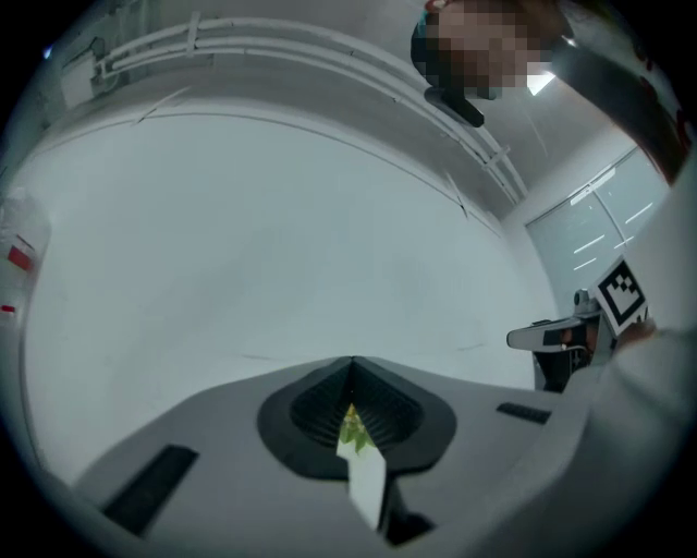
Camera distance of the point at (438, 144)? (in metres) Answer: about 1.595 metres
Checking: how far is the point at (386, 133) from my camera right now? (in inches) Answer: about 47.0 inches
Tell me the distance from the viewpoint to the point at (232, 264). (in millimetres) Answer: about 334 millimetres
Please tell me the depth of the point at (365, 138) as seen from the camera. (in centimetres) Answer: about 96.4 centimetres
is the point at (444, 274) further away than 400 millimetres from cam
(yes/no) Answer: yes
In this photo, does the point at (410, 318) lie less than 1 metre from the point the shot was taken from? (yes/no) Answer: yes
